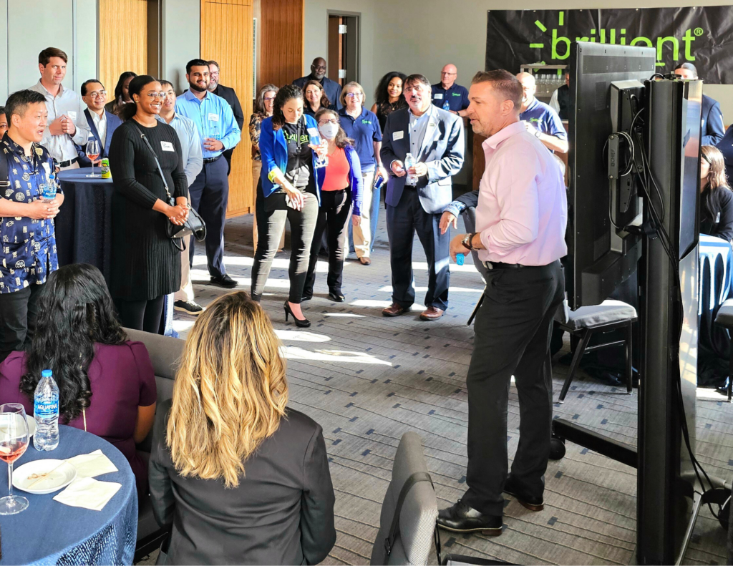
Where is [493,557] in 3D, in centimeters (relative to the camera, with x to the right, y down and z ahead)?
(44, 95, 263)

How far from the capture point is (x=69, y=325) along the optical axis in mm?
2188

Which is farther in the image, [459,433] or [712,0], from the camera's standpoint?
[712,0]

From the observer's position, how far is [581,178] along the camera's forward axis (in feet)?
6.84

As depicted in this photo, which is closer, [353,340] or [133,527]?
[133,527]

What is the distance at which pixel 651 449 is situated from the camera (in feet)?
8.00

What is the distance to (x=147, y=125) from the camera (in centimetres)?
408

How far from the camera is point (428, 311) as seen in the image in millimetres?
5590

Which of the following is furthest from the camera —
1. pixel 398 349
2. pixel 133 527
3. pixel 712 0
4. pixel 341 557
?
pixel 712 0

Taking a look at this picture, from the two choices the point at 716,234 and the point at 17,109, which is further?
the point at 716,234

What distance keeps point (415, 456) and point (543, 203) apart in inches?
46.8

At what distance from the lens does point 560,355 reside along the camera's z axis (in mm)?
4750

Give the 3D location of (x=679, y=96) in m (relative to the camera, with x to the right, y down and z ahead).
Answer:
(0.91, -0.54, 2.21)

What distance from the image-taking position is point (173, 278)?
430 centimetres

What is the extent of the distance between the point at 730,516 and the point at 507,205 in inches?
45.4

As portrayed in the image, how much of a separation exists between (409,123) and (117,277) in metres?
2.37

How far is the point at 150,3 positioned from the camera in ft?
26.8

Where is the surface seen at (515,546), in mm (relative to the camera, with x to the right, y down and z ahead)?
(528, 937, 2707)

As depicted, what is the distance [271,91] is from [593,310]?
4.57 m

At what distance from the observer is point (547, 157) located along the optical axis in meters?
2.59

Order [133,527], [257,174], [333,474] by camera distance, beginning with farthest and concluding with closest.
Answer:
[257,174] → [333,474] → [133,527]

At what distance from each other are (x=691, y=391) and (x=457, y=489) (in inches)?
39.4

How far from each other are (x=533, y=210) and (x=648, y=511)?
3.46ft
